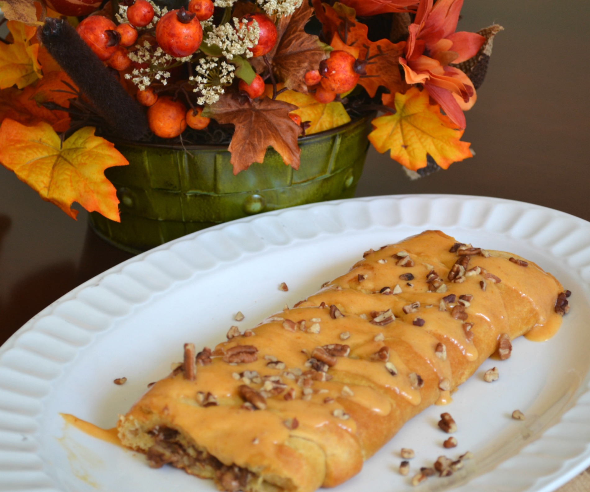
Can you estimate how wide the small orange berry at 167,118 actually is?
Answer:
2.5 cm
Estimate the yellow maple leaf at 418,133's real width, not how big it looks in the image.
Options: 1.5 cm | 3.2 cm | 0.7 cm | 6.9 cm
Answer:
6.9 cm
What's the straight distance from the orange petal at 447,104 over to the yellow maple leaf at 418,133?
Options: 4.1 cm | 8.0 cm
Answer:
4.1 cm
